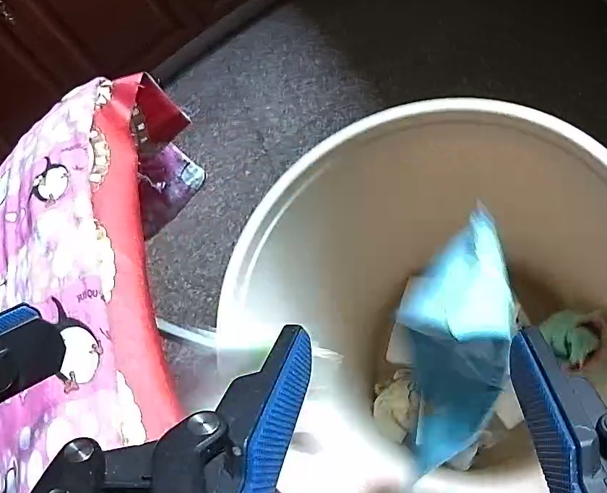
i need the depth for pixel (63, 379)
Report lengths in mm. 204 millimeters
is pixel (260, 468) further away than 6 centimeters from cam yes
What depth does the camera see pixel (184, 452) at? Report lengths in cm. 7.5 centimeters
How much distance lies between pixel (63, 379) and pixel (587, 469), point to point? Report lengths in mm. 229 millimeters
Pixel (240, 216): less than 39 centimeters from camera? no
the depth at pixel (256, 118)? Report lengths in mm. 1043 millimeters
